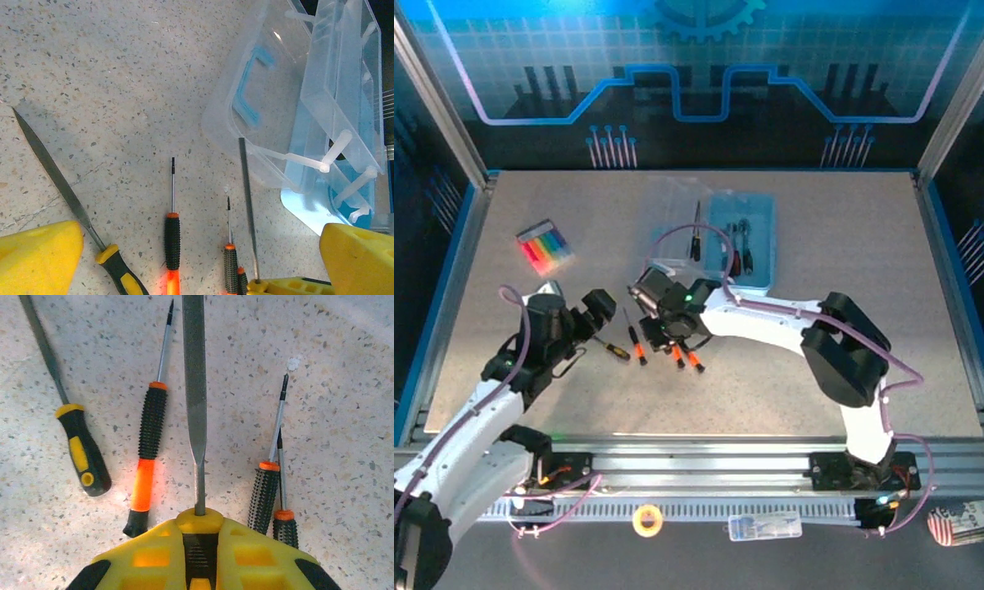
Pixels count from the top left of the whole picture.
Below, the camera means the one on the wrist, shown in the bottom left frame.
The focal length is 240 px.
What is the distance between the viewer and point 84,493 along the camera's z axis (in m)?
0.164

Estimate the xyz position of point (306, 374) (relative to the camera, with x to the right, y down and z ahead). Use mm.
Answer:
(62, -41, 137)

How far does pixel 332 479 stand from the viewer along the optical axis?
0.137m

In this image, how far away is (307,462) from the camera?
139 millimetres

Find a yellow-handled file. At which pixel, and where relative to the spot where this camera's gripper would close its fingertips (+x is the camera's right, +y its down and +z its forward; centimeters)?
[80,455], offset (-7.3, -2.8, 5.3)

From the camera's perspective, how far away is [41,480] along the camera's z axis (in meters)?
0.169

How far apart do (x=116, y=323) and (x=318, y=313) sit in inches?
4.83

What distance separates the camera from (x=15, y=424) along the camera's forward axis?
0.171 m

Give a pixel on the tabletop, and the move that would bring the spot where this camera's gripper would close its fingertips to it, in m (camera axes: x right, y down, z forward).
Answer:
[344,387], offset (0.081, -0.067, 0.041)

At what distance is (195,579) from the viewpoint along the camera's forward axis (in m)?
0.078

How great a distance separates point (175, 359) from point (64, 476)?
11.0 centimetres

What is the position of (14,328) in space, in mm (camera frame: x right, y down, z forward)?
(-129, -83, 168)

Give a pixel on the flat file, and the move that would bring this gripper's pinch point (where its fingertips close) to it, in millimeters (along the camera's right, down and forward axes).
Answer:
(195, 387), offset (-2, -54, -10)

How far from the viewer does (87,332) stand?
159 millimetres

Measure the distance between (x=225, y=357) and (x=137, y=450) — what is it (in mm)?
80

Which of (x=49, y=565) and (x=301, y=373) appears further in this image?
(x=49, y=565)

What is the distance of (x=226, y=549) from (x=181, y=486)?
0.086 metres

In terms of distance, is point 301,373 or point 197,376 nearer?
point 197,376

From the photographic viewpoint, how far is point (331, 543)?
138 mm

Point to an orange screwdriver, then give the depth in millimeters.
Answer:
(148, 455), 145 millimeters

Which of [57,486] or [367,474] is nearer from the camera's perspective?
[367,474]
